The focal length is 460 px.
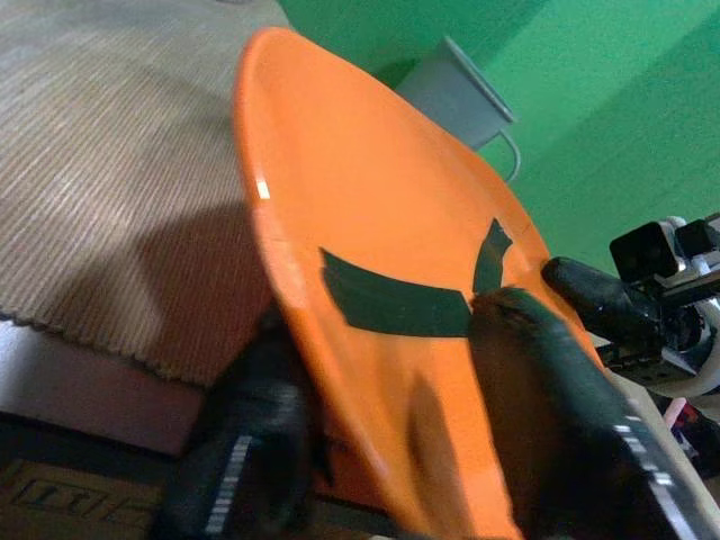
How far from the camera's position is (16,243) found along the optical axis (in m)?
0.10

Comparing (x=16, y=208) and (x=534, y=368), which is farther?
(x=16, y=208)

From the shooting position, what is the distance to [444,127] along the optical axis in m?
0.33

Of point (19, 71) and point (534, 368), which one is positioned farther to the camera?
point (19, 71)

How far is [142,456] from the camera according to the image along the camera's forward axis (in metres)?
0.09

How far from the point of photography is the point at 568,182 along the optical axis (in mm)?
504

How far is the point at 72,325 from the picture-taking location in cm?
9.9

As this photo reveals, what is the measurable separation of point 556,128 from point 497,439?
0.45 metres

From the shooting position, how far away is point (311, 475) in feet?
0.21

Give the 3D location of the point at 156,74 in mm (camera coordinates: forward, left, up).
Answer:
(185, 84, 79)

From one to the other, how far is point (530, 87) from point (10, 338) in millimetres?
441

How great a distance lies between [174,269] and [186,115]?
83 millimetres

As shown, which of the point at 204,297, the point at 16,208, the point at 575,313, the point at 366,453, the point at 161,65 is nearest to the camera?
the point at 366,453

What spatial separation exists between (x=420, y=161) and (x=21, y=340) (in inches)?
6.34

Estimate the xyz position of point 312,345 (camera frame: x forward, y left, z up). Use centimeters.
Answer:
(6.5, 0.7, -1.1)

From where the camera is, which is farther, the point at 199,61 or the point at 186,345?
the point at 199,61

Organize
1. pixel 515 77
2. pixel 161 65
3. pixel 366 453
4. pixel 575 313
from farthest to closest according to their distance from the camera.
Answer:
1. pixel 515 77
2. pixel 575 313
3. pixel 161 65
4. pixel 366 453

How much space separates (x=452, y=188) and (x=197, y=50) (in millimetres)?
142

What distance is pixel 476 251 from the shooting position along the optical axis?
21.5 centimetres

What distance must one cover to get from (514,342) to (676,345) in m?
0.25

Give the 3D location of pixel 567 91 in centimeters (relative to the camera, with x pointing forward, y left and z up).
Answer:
(43.1, -19.3, 16.8)

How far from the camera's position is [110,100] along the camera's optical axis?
155mm

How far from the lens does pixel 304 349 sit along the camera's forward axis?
6.6cm
